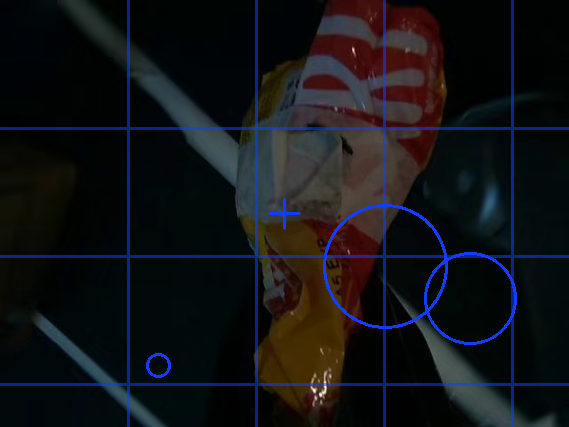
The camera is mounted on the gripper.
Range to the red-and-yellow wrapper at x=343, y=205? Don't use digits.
Seven centimetres
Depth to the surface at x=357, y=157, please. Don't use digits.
Seven centimetres
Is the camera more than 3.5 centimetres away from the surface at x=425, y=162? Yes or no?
Yes
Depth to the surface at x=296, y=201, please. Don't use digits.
Seven centimetres
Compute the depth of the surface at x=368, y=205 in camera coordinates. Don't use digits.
Seven centimetres
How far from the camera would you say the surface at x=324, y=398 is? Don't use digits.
Six centimetres
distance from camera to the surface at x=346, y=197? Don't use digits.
Seven centimetres
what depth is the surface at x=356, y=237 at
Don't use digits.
Seven centimetres
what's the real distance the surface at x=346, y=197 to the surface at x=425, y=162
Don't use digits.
Two centimetres
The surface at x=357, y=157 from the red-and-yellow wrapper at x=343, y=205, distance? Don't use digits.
One centimetre
